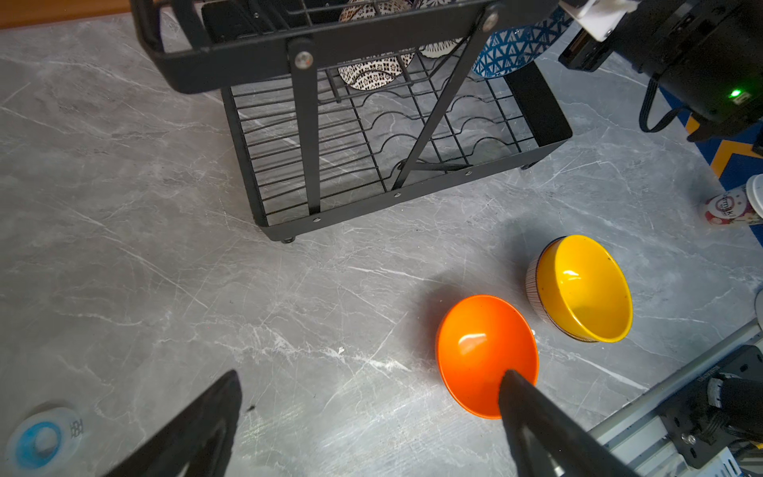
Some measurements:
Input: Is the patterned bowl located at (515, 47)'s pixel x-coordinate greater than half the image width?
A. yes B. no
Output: A
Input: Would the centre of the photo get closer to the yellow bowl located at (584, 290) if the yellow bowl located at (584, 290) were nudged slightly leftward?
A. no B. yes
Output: B
